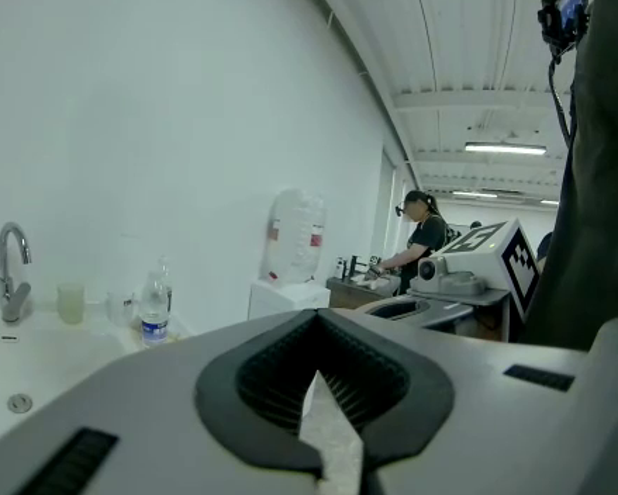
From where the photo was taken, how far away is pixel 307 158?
4.108 ft

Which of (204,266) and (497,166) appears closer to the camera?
(204,266)

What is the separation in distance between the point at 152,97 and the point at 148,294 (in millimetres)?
619

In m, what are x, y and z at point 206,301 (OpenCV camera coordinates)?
(-0.433, 0.240, 0.865)

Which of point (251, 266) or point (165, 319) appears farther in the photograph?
point (251, 266)

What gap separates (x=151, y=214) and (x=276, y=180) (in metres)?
0.632

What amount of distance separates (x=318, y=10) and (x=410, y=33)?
2.799 ft

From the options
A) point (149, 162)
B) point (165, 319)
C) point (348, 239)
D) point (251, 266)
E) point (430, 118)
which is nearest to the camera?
point (165, 319)

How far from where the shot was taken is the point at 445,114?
223.1cm

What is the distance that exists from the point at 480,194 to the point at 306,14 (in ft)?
16.557

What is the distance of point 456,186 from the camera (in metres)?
4.143

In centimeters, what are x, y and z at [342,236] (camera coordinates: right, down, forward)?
(29.8, -9.0, 186.0)

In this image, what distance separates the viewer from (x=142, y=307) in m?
0.427

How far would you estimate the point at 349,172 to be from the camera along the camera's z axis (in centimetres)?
178.8

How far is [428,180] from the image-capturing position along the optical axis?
14.534ft

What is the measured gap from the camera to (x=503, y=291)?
12.4cm

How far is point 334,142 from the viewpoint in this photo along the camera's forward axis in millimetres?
1483

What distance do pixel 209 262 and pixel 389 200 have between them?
3503mm

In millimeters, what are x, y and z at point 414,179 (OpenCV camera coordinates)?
(2455, -1518, 4401)

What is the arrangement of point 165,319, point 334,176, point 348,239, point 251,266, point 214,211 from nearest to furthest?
point 165,319 < point 214,211 < point 251,266 < point 334,176 < point 348,239

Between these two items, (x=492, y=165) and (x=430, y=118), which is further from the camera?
(x=492, y=165)

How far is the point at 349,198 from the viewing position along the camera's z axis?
185.3 cm

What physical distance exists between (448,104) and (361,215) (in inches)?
65.66
